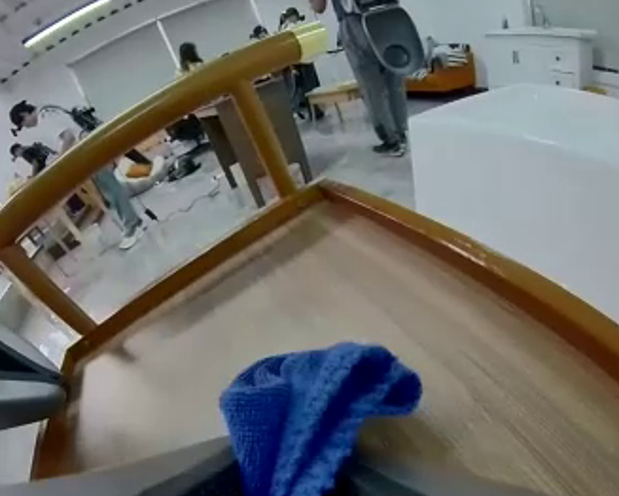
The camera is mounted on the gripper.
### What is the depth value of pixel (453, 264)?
Around 14.8 cm.

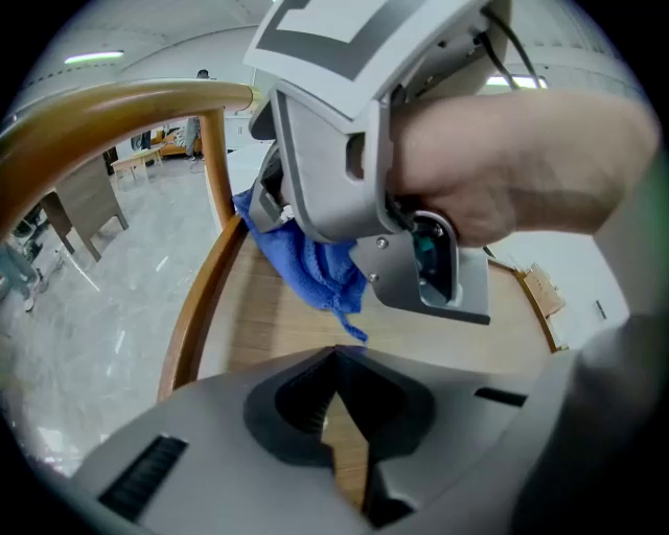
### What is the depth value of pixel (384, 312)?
Around 13.8 cm.

